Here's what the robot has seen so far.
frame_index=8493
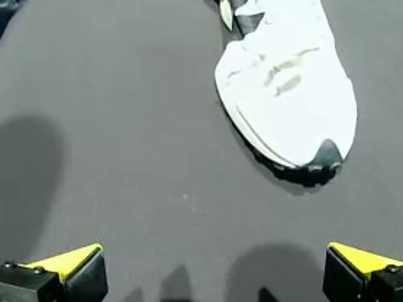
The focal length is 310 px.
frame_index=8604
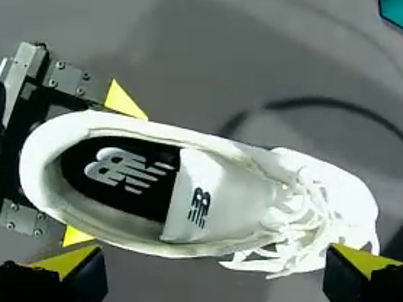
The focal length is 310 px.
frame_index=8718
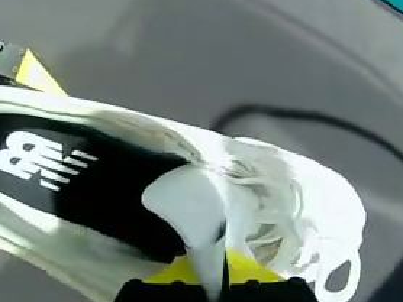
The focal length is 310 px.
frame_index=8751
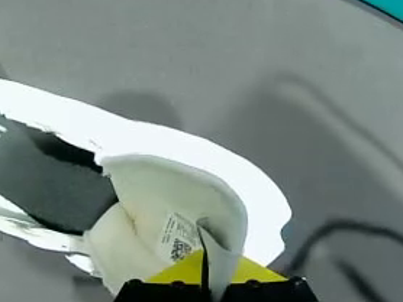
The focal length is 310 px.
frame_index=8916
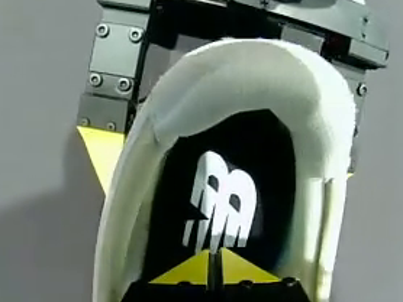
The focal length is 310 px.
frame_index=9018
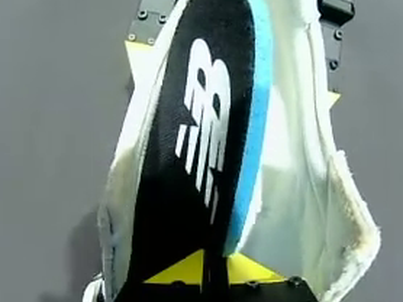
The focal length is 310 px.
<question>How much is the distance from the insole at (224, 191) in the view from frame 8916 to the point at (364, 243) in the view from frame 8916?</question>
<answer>0.121 m</answer>
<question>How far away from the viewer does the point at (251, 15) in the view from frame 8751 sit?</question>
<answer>0.256 m</answer>
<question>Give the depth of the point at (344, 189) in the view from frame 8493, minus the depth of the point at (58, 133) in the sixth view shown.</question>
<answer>0.045 m</answer>
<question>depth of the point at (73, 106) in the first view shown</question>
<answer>0.295 m</answer>
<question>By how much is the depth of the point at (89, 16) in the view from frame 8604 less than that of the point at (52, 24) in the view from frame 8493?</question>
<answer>0.125 m</answer>
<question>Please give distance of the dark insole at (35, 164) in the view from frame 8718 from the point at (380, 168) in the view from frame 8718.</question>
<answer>0.297 m</answer>
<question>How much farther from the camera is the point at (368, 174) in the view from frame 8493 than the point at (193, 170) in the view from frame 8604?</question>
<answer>0.077 m</answer>
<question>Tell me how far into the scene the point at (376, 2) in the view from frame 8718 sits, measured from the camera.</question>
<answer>0.281 m</answer>
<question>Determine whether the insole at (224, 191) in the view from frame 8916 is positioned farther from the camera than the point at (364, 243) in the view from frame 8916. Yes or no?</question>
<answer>No</answer>
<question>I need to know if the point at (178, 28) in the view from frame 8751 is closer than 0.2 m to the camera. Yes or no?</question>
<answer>No</answer>
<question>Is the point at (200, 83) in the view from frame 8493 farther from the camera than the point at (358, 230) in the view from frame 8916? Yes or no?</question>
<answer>Yes</answer>
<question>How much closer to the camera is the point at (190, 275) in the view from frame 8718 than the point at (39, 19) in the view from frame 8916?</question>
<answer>0.066 m</answer>
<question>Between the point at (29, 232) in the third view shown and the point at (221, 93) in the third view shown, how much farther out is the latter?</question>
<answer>0.080 m</answer>
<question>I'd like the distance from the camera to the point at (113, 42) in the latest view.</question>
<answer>0.211 m</answer>
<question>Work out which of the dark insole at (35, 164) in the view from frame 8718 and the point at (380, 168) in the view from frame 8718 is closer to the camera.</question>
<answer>The dark insole at (35, 164) in the view from frame 8718</answer>
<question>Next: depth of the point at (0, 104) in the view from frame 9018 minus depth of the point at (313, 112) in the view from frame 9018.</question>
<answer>0.082 m</answer>
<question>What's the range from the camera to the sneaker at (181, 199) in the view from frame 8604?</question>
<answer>0.158 m</answer>
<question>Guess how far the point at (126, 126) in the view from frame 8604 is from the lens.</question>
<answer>0.163 m</answer>
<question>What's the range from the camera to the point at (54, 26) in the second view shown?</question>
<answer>0.240 m</answer>
